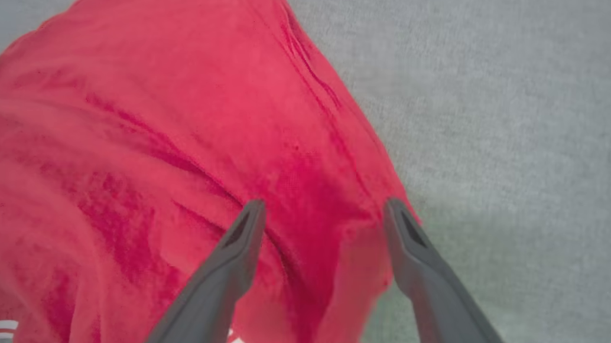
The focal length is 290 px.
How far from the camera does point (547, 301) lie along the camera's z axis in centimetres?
14.3

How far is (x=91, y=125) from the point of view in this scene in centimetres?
19.6

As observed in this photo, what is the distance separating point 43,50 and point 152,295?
21.3cm

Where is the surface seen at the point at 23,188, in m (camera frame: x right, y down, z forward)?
(-0.186, 0.011, 0.194)

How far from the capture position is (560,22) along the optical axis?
0.176m

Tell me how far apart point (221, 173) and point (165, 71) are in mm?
90

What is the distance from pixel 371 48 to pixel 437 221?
11.9cm

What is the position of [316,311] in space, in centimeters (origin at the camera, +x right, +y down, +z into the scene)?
(0.6, 7.2, 15.2)

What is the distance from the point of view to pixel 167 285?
0.166 m

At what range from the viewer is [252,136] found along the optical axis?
0.183m

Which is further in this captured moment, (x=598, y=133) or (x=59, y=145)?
(x=59, y=145)

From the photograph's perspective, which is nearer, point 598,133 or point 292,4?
point 598,133

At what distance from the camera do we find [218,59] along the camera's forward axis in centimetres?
20.1

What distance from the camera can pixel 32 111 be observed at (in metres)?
0.206

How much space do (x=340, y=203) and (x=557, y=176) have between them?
4.82 inches

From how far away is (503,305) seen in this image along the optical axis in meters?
0.146

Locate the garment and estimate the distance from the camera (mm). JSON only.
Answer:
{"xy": [147, 123], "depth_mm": 190}
